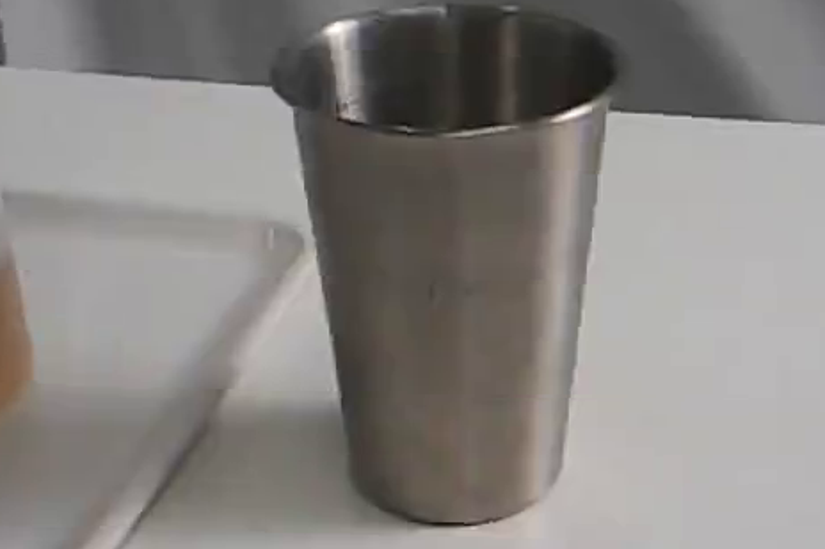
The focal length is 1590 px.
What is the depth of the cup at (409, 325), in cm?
46.1
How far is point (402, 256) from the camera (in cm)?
41.2
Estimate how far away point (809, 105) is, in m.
1.323
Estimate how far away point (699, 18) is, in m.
1.305
